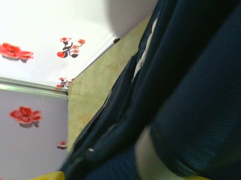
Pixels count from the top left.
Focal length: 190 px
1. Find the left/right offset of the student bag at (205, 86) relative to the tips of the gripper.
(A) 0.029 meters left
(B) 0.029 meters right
(B)
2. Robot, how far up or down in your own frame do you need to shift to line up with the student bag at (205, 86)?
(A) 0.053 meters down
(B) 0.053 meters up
(B)
